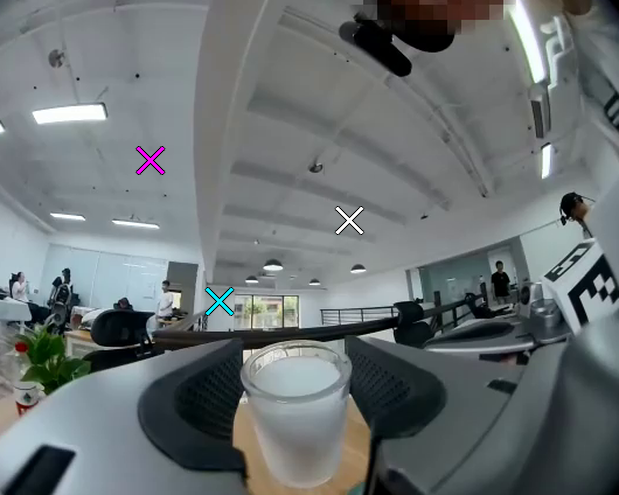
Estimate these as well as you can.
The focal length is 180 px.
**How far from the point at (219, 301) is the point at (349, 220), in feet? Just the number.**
19.5

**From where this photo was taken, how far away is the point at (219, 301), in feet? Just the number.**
21.2

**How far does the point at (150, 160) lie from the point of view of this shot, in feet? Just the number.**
8.2

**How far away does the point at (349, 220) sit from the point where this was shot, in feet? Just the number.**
18.5

